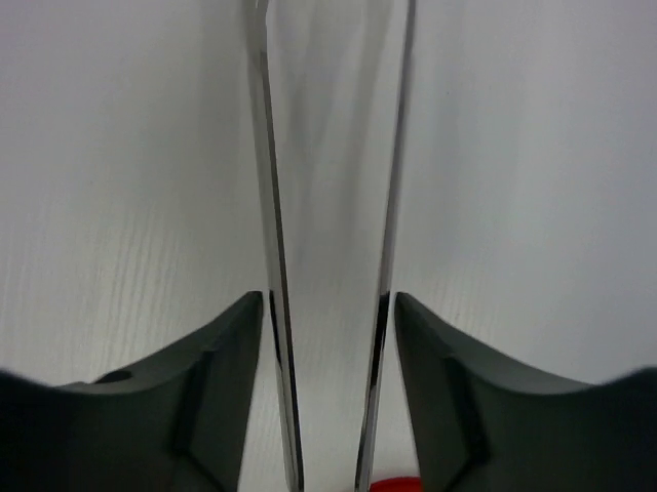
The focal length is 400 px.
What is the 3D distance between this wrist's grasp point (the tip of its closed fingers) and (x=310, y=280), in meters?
0.057

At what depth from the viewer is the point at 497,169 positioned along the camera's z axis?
0.216m

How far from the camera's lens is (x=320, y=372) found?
0.689ft

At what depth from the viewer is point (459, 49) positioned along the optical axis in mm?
208

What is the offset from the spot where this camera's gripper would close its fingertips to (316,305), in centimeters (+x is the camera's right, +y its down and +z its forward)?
(-0.6, 0.9, 5.7)

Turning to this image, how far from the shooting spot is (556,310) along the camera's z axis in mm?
229

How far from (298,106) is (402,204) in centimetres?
7.2

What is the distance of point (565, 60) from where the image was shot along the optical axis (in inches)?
8.55

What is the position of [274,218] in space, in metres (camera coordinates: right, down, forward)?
(-0.029, -0.016, 0.199)

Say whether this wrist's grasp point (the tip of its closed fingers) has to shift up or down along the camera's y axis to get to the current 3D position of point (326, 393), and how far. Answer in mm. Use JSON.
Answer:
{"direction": "down", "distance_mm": 56}

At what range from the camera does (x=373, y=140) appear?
0.204m

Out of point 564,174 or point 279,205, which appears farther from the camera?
point 564,174

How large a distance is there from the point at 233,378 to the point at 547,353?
0.196 metres

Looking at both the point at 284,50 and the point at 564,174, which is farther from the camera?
the point at 564,174

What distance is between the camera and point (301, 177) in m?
0.200

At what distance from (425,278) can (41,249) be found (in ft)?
0.616

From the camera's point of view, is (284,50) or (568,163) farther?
(568,163)

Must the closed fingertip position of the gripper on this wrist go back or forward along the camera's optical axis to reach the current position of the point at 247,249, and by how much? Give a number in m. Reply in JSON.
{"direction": "forward", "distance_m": 0.050}

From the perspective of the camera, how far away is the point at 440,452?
0.090 metres

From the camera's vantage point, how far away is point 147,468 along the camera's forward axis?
2.49 inches

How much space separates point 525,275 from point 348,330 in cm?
10.4

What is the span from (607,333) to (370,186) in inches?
6.61

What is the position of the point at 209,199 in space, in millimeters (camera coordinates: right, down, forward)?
(-59, -25, 194)

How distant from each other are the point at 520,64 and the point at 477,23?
0.032 metres

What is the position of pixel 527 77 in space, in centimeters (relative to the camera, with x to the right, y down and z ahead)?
(10.5, -9.3, 21.5)
